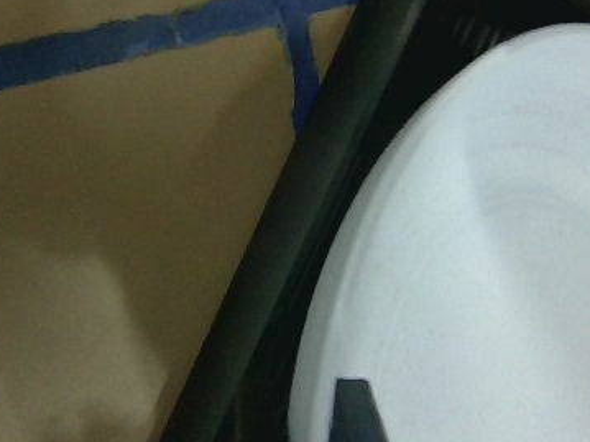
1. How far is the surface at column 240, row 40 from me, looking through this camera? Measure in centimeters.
The surface at column 240, row 40 is at a depth of 19.0 cm.
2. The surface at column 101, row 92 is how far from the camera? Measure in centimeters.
In camera coordinates, the surface at column 101, row 92 has a depth of 17.8 cm.
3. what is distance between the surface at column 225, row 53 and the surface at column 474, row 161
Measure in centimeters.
The actual distance between the surface at column 225, row 53 and the surface at column 474, row 161 is close to 6.7 cm.
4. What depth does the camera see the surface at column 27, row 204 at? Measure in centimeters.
The camera sees the surface at column 27, row 204 at a depth of 17.7 cm.
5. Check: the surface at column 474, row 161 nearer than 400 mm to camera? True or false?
True.
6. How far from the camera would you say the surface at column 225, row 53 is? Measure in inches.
Relative to the camera, the surface at column 225, row 53 sits at a depth of 7.4 in.
